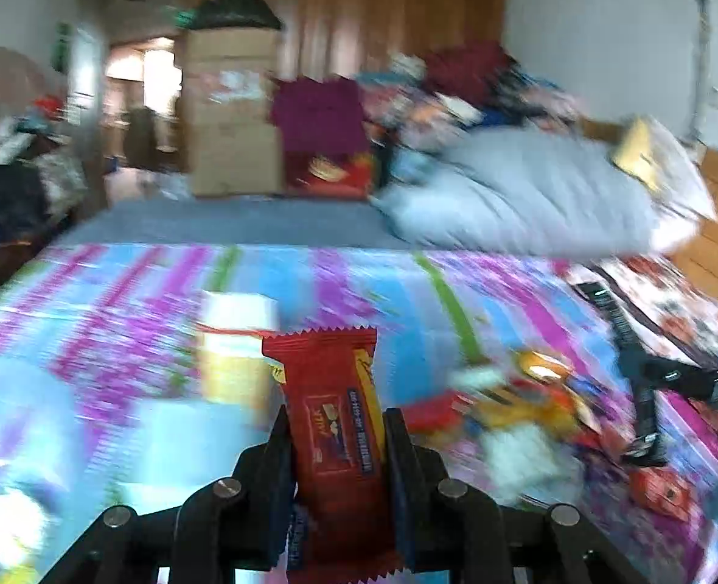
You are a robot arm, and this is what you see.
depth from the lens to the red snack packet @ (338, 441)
3.7 in
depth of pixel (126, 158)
131.3 in
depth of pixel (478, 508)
2.6 in
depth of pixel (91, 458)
11.7 in
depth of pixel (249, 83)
58.9 in
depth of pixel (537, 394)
16.0 in
